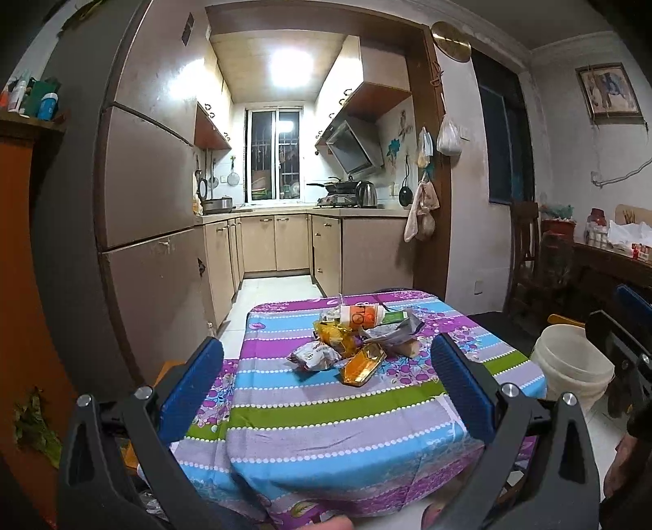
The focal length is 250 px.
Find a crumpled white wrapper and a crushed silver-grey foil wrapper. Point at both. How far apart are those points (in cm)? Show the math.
Crumpled white wrapper: at (314, 356), depth ~ 41.1 cm
Crushed silver-grey foil wrapper: at (393, 332), depth ~ 43.8 cm
Offset in the image plane ~ 14.8 cm
Depth offset = 43.8 - 41.1 = 2.7 cm
Distance = sqrt(offset in the image plane**2 + depth offset**2) = sqrt(14.8**2 + 2.7**2) = 15.0 cm
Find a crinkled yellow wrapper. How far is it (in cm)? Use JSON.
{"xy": [336, 334], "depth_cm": 44.6}
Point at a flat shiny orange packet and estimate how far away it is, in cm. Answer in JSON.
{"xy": [363, 363], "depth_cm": 41.9}
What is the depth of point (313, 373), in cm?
42.8
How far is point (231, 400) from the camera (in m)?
0.374
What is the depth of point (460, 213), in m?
1.301
